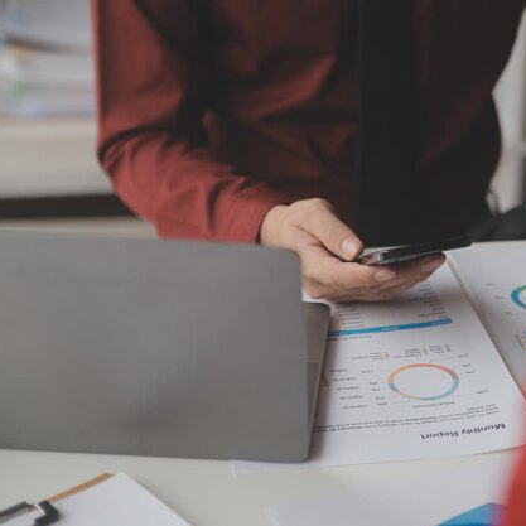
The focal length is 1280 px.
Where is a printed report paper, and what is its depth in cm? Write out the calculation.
Pixel: (411, 384)
Opposite edges: (232, 464), (500, 361)
Apparent size = √((500 - 232)² + (464 - 361)²) = 287 px
Physical size ≈ 22.7 cm
Distance = focal length · physical size / apparent size = 1280 · 22.7 / 287 = 101.2 cm
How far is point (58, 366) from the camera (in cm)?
92.8
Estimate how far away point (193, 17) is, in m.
1.310
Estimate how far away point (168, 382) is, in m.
0.926
